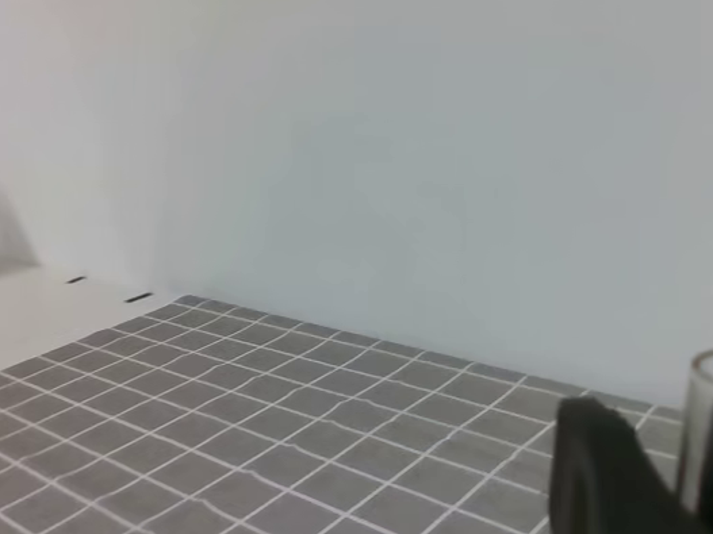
What's the distance to point (513, 25) from the camera position, in millimetres? Just the number.
Answer: 559
What's the depth to point (49, 373), in millimetres? Just the number.
Answer: 714
the depth at point (660, 123), in millimetres? Just the number.
Answer: 514
How far does the camera sit from point (280, 321), in millimetres? Just the number.
Answer: 788
distance camera point (115, 510)
Give it in millimetres. Just the number.
Answer: 493
Tell me the distance from the camera to point (539, 258). Give it in millimetres. Just the number.
Answer: 597
What is the depth value of point (250, 299), in millimetres? Just the number.
Answer: 833
